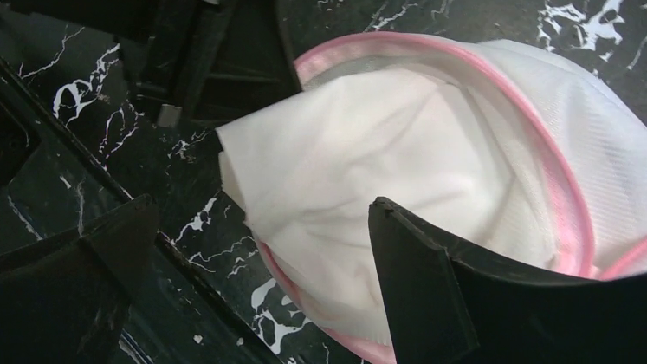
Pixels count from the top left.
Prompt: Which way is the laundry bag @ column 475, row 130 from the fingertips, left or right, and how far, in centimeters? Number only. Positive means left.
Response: -9.8

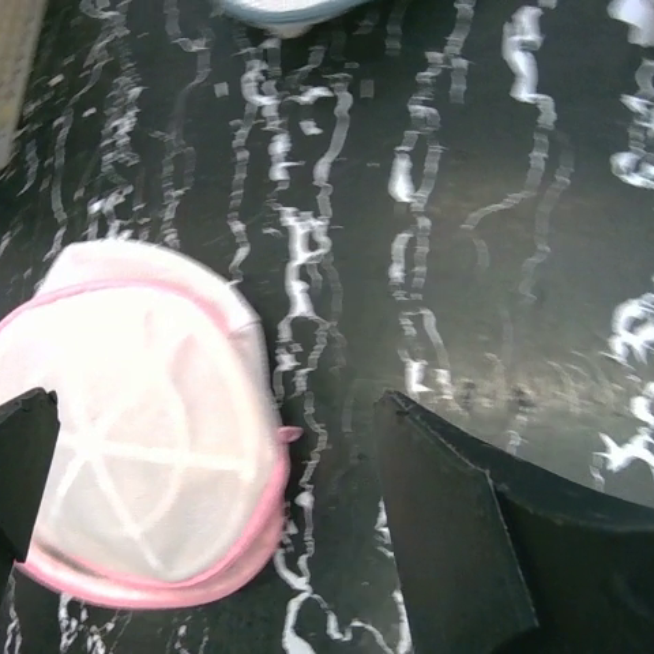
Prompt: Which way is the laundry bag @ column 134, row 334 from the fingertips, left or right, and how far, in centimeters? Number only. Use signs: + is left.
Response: +4.1

